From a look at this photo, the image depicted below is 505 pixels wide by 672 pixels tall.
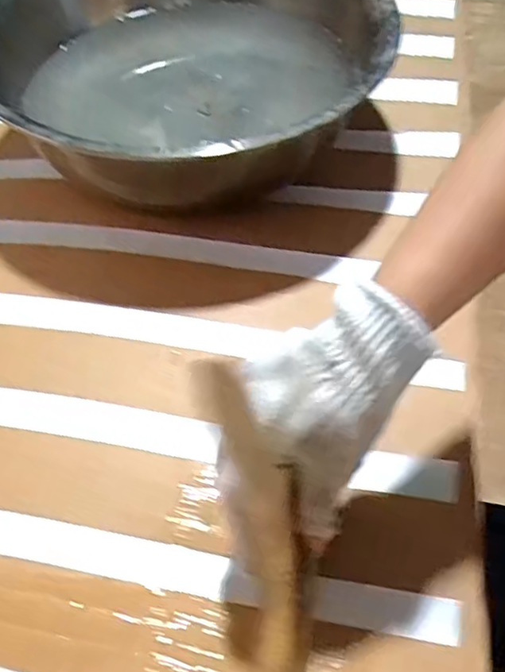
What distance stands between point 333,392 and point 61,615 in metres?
0.213

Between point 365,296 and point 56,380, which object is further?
point 56,380

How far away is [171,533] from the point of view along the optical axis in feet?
1.243

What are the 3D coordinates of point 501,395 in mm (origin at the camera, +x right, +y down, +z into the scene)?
(290, 70, 707)

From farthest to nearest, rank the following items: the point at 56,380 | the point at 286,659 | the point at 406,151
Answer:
the point at 406,151 > the point at 56,380 > the point at 286,659

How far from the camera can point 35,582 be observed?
363 millimetres

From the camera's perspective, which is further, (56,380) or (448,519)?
(56,380)

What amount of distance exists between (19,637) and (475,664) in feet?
0.848

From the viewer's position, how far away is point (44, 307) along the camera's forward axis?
1.589ft

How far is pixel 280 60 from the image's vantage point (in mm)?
627

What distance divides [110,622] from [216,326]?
0.709ft

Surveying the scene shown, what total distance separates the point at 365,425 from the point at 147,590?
177 millimetres

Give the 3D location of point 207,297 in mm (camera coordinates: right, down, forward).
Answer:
(-36, -30, 482)

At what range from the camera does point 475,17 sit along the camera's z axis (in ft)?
3.827

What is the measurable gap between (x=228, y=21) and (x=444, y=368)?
0.452m

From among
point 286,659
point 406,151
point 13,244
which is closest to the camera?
point 286,659

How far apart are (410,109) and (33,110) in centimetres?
37.3

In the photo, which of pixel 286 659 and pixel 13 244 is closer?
pixel 286 659

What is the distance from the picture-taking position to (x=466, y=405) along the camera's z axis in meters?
0.701

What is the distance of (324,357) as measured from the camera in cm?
29.2

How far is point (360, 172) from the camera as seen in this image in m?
0.569

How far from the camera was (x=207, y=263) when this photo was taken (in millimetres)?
510

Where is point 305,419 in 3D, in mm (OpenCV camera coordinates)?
(25, 39, 284)
